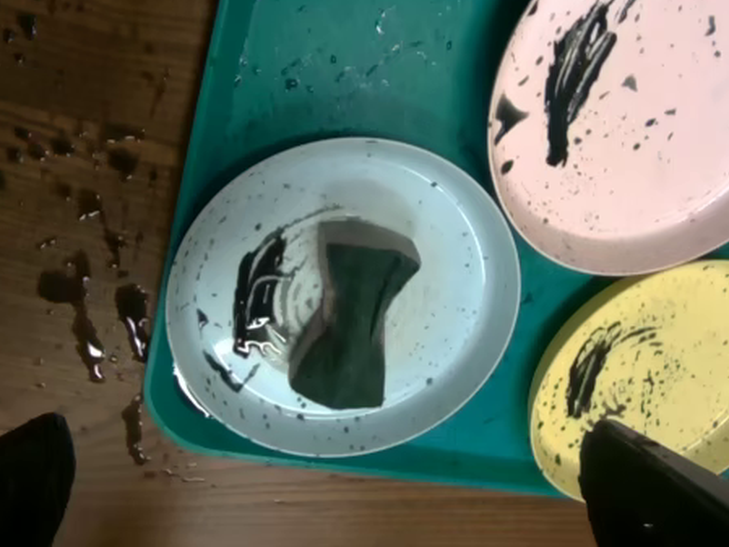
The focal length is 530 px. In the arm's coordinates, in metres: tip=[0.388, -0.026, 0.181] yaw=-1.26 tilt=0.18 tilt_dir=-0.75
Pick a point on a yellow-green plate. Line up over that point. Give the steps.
Yellow-green plate: at (685, 375)
Going straight down, the gripper lands at: (270, 192)
Error right in the picture ≈ 0.274 m
Error up in the picture ≈ -0.135 m
Picture right, in the arm's axes = (cos(yaw), sin(yaw)) = (cos(-1.26), sin(-1.26)) = (0.306, -0.952)
Picture up, in the arm's axes = (-sin(yaw), cos(yaw)) = (0.952, 0.306)
Move = error right · picture right + error up · picture up = 0.274 · (0.306, -0.952) + (-0.135) · (0.952, 0.306) = (-0.045, -0.302) m
New position = tip + move = (0.388, -0.026) + (-0.045, -0.302) = (0.343, -0.328) m
Length of the move = √((-0.045)² + (-0.302)²) = 0.305 m
Lined up before moving (within 0.02 m)? 0.305 ≥ 0.02, so no
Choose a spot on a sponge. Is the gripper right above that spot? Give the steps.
Sponge: at (356, 314)
Going straight down, the gripper lands at: (270, 192)
Error right in the picture ≈ 0.038 m
Error up in the picture ≈ -0.053 m
Picture right, in the arm's axes = (cos(yaw), sin(yaw)) = (cos(-1.26), sin(-1.26)) = (0.306, -0.952)
Picture up, in the arm's axes = (-sin(yaw), cos(yaw)) = (0.952, 0.306)
Move = error right · picture right + error up · picture up = 0.038 · (0.306, -0.952) + (-0.053) · (0.952, 0.306) = (-0.039, -0.052) m
New position = tip + move = (0.388, -0.026) + (-0.039, -0.052) = (0.349, -0.078) m
Length of the move = √((-0.039)² + (-0.052)²) = 0.065 m
Lined up (within 0.02 m)? 0.065 ≥ 0.02, so no
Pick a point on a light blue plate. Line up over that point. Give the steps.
Light blue plate: at (458, 288)
Going straight down, the gripper lands at: (270, 192)
Error right in the picture ≈ 0.104 m
Error up in the picture ≈ -0.059 m
Picture right, in the arm's axes = (cos(yaw), sin(yaw)) = (cos(-1.26), sin(-1.26)) = (0.306, -0.952)
Picture up, in the arm's axes = (-sin(yaw), cos(yaw)) = (0.952, 0.306)
Move = error right · picture right + error up · picture up = 0.104 · (0.306, -0.952) + (-0.059) · (0.952, 0.306) = (-0.024, -0.117) m
New position = tip + move = (0.388, -0.026) + (-0.024, -0.117) = (0.364, -0.143) m
Length of the move = √((-0.024)² + (-0.117)²) = 0.119 m
Lined up before moving (within 0.02 m)? 0.119 ≥ 0.02, so no
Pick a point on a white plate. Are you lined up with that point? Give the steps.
White plate: at (666, 109)
Going straight down, the gripper lands at: (270, 192)
Error right in the picture ≈ 0.201 m
Error up in the picture ≈ 0.040 m
Picture right, in the arm's axes = (cos(yaw), sin(yaw)) = (cos(-1.26), sin(-1.26)) = (0.306, -0.952)
Picture up, in the arm's axes = (-sin(yaw), cos(yaw)) = (0.952, 0.306)
Move = error right · picture right + error up · picture up = 0.201 · (0.306, -0.952) + 0.040 · (0.952, 0.306) = (0.100, -0.179) m
New position = tip + move = (0.388, -0.026) + (0.100, -0.179) = (0.488, -0.205) m
Length of the move = √(0.100² + (-0.179)²) = 0.205 m
Lined up (within 0.02 m)? 0.205 ≥ 0.02, so no
